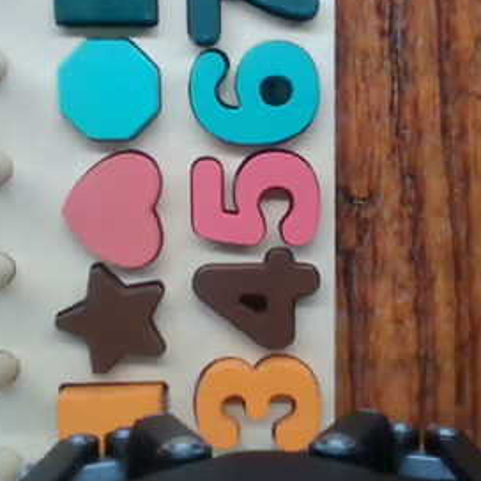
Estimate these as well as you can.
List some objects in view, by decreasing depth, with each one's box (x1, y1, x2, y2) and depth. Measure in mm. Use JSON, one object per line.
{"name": "orange rectangle block", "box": [57, 384, 166, 442], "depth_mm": 297}
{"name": "orange number three", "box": [195, 355, 322, 451], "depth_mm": 296}
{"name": "brown star", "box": [55, 263, 166, 373], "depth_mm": 294}
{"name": "pink heart", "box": [62, 150, 163, 269], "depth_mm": 289}
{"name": "turquoise number six", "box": [189, 41, 320, 147], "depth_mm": 288}
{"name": "pink number five", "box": [191, 150, 320, 246], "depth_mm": 287}
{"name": "turquoise octagon", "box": [58, 39, 161, 141], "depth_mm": 284}

